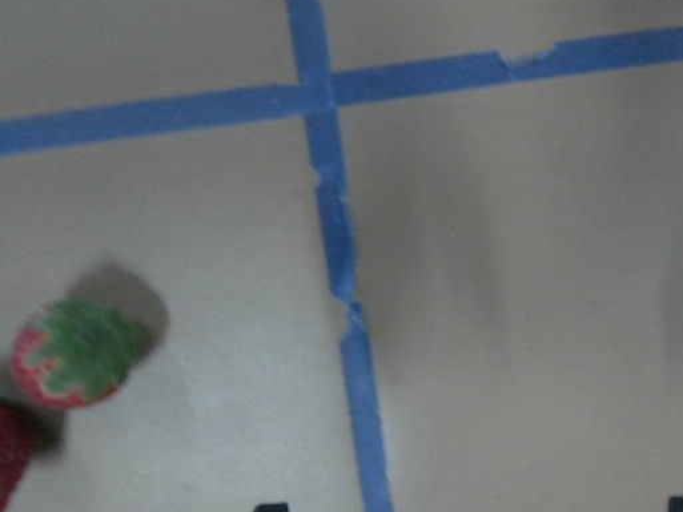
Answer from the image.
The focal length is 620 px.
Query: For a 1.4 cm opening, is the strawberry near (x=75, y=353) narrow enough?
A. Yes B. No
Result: B
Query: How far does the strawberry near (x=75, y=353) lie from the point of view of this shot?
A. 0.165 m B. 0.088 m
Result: A
